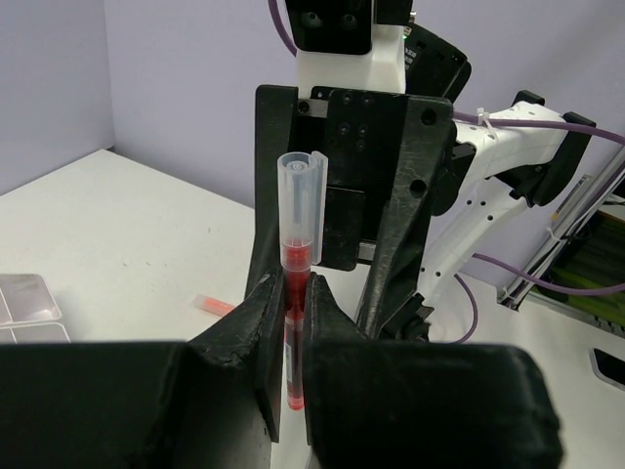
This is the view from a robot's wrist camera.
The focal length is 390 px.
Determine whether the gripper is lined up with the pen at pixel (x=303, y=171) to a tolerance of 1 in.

No

